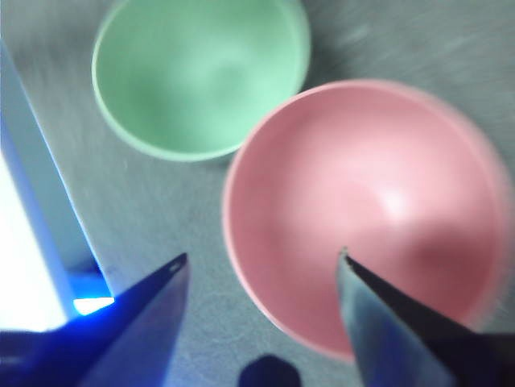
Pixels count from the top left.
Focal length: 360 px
The side of the image the green bowl at (188, 72) must move toward to reach the red bowl at (368, 167) is the right.
Vertical direction in the photo, the red bowl at (368, 167) to the green bowl at (188, 72): up.
